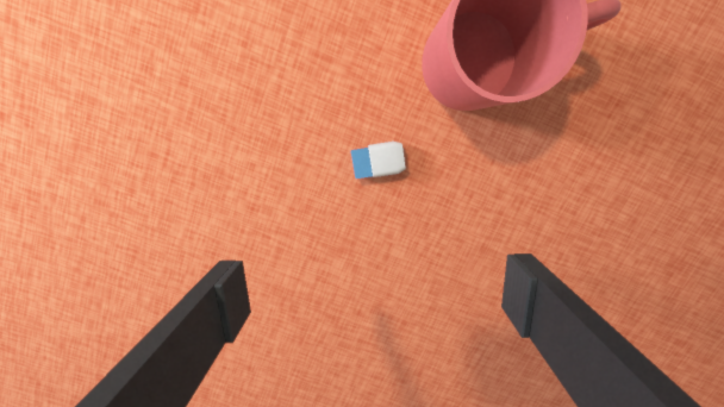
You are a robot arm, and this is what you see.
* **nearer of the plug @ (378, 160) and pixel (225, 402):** the plug @ (378, 160)
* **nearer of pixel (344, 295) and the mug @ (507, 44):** the mug @ (507, 44)
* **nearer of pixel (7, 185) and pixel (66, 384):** pixel (7, 185)
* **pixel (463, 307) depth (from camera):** 288 millimeters
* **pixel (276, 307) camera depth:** 293 millimeters
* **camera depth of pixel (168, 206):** 273 millimeters
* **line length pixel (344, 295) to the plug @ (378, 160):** 130 millimeters
